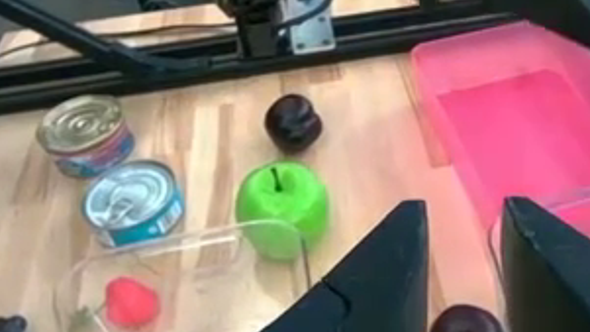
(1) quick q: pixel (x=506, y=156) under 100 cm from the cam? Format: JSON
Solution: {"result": true}
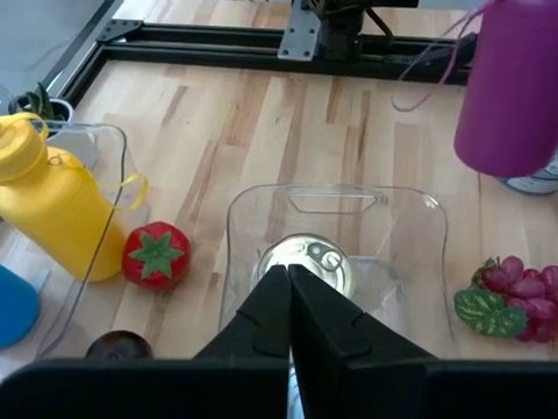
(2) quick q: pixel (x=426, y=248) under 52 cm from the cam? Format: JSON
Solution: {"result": true}
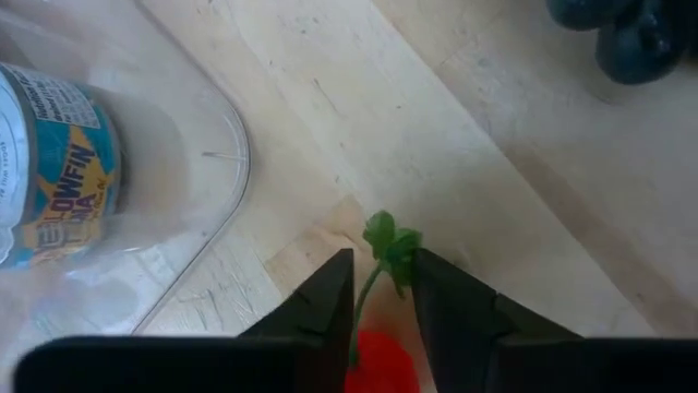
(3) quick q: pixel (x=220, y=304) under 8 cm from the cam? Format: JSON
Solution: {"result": false}
